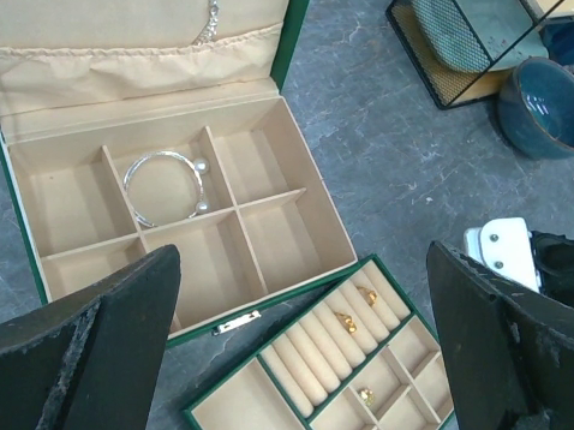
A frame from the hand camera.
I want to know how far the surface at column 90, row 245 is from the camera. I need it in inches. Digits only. 13.7
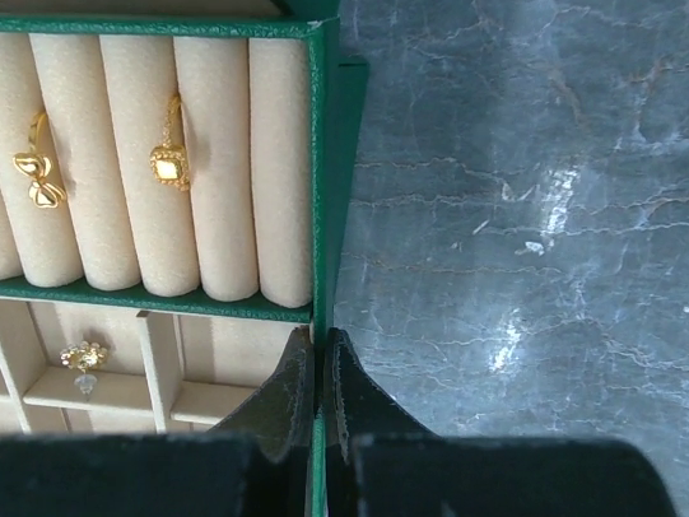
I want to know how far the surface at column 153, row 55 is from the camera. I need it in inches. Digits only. 4.0
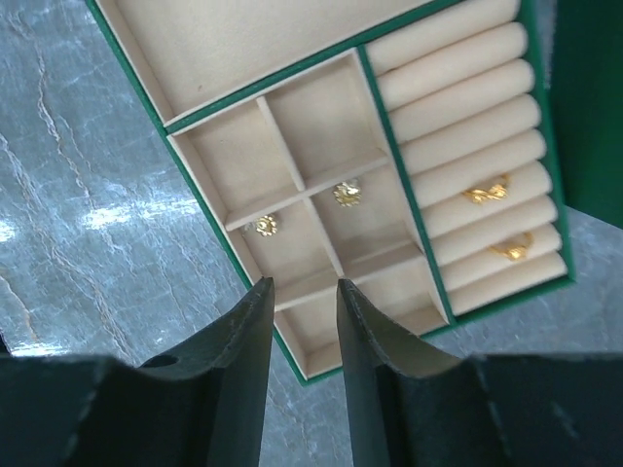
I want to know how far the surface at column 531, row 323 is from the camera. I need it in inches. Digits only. 9.1
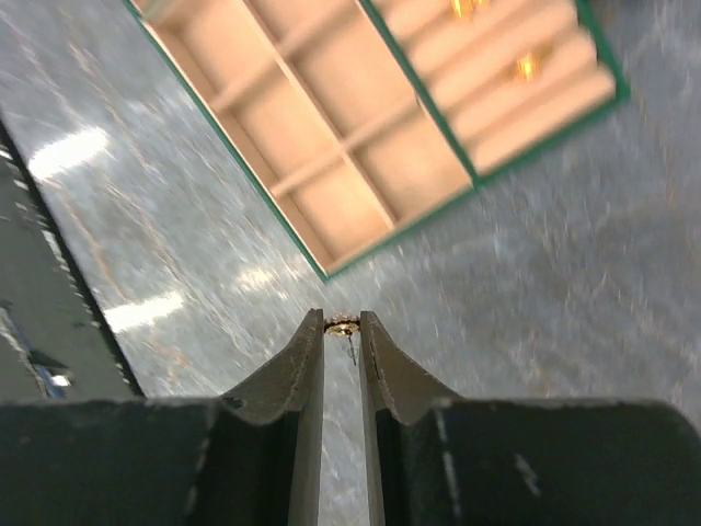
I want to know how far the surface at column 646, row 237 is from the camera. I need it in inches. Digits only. 8.0
